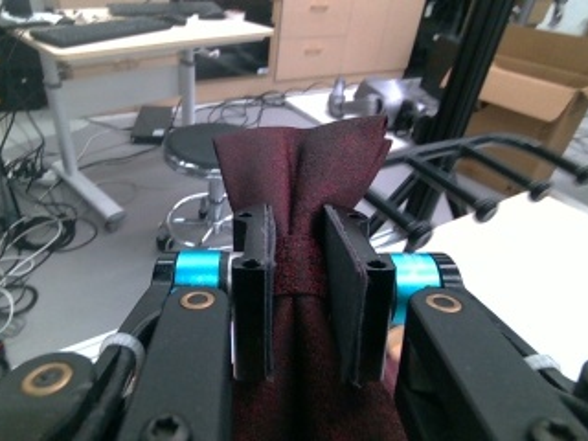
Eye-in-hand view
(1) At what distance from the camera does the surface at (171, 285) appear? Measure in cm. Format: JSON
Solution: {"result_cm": 8.1}
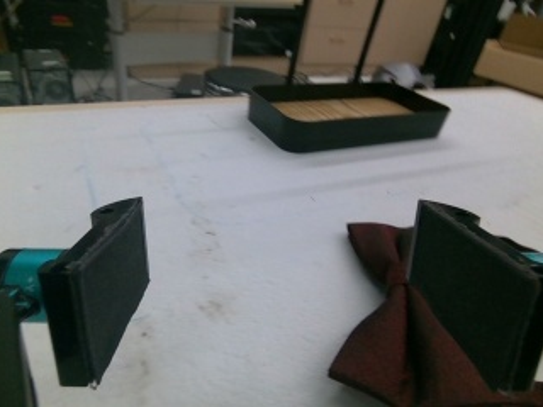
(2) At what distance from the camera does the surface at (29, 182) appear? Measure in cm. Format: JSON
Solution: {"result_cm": 23.3}
